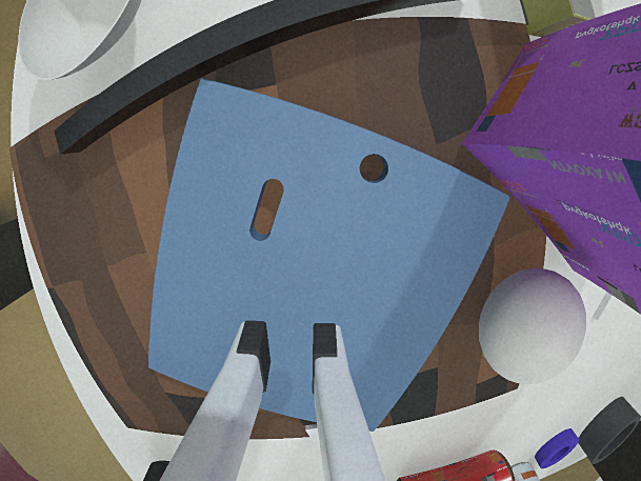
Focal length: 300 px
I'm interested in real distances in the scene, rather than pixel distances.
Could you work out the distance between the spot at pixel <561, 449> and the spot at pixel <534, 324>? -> 357mm
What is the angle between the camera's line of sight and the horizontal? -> 72 degrees
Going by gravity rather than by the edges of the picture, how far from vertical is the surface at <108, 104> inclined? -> 90 degrees
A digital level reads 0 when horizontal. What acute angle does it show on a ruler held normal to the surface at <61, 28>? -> 42 degrees
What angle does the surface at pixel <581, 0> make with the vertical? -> 90 degrees
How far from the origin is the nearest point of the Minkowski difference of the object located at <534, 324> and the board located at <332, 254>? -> 14mm
